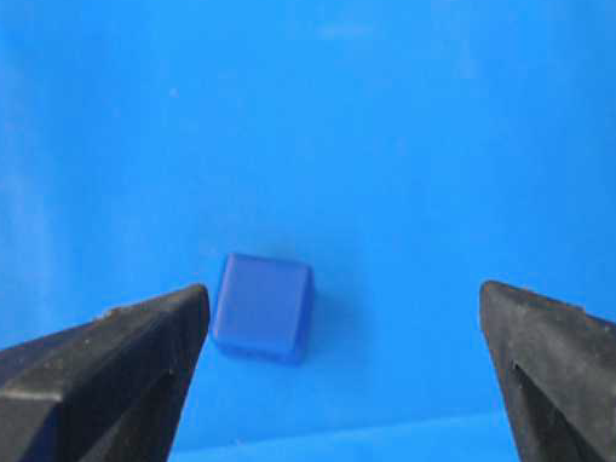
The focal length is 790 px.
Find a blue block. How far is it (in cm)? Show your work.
Pixel: (265, 294)
Opposite edges: (255, 356), (270, 259)
Size in the image = sqrt((270 - 255)^2 + (356 - 259)^2) = 98 px
Actual size: about 4.4 cm
Depth = focal length * actual size / size in the image = 790 * 4.4 / 98 = 35.5 cm
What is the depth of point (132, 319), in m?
0.124
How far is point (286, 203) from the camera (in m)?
0.405
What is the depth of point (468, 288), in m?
0.395
